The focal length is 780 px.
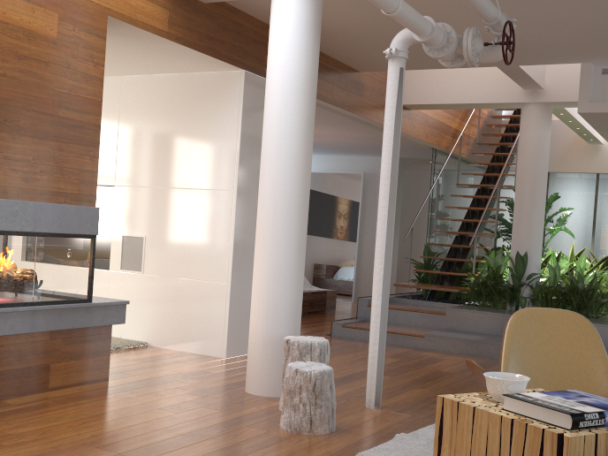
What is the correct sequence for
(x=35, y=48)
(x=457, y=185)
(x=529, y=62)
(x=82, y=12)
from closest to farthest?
(x=35, y=48), (x=82, y=12), (x=529, y=62), (x=457, y=185)

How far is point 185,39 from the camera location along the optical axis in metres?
5.52

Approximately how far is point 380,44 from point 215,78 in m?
1.51

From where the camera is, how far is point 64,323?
465cm

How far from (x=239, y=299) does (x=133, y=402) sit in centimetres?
196

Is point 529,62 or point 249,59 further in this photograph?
point 529,62

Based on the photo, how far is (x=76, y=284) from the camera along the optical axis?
15.6 feet

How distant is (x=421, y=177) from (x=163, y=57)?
8259 mm

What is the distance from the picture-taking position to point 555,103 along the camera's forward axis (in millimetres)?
8252

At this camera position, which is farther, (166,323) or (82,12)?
(166,323)

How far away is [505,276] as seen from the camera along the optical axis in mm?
9338

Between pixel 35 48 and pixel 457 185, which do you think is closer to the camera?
pixel 35 48

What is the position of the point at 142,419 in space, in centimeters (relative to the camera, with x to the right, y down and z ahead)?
(-84, 100, 408)

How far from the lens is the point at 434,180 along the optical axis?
1045 centimetres

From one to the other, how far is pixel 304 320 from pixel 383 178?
4.83 meters

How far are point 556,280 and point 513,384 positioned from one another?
611 centimetres

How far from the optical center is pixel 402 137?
31.4 ft

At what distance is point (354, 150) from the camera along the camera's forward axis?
11995 mm

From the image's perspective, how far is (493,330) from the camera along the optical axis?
774cm

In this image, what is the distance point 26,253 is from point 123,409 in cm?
102

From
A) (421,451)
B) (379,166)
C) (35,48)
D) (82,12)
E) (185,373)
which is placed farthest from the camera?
(379,166)

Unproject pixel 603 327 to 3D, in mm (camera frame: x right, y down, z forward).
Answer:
(2796, 929, 7244)

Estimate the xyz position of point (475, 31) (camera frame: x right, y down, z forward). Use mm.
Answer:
(1052, -1202, 4812)
